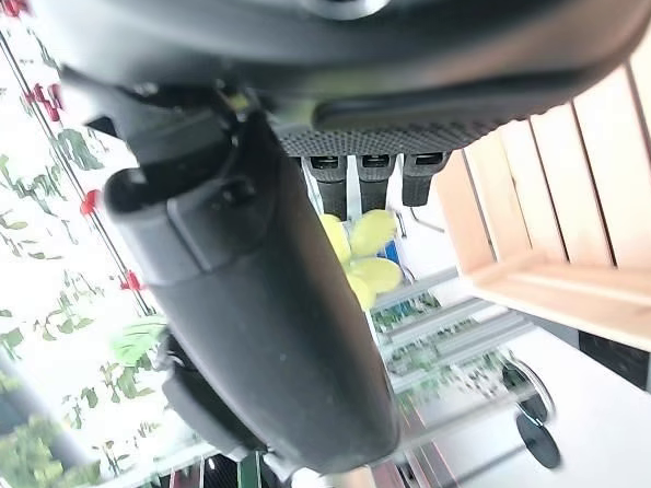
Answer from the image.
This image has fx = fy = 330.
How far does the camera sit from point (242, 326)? 0.062 m
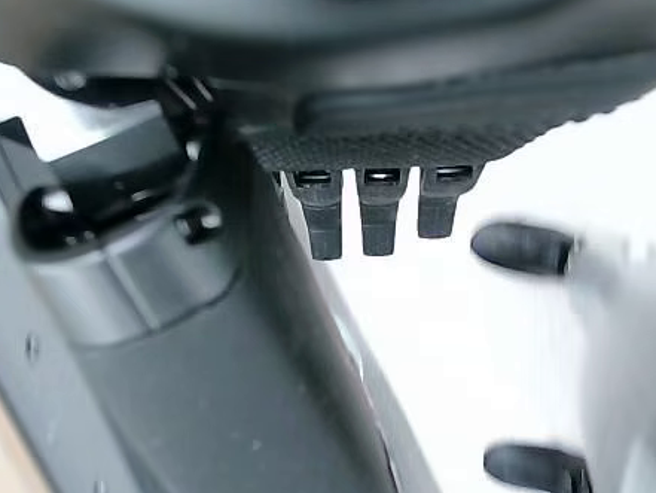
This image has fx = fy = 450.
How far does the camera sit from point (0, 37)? 0.048 m
